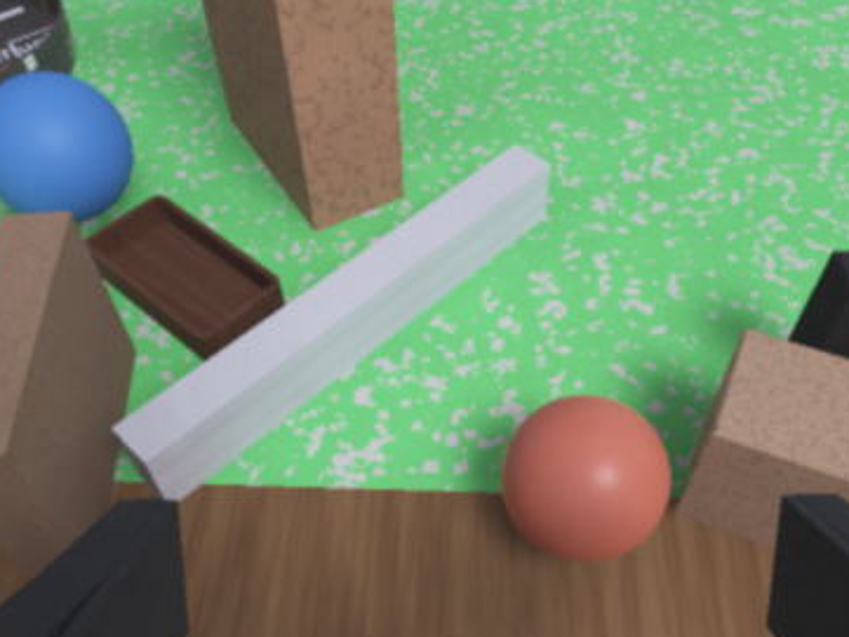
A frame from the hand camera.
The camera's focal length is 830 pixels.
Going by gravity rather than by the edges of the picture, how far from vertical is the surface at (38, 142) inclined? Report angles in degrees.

42°.

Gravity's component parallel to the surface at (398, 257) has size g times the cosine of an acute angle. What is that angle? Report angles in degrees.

89°.

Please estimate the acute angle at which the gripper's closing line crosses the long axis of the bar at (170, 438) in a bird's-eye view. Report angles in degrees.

45°.

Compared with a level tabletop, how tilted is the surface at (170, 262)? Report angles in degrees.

0°.

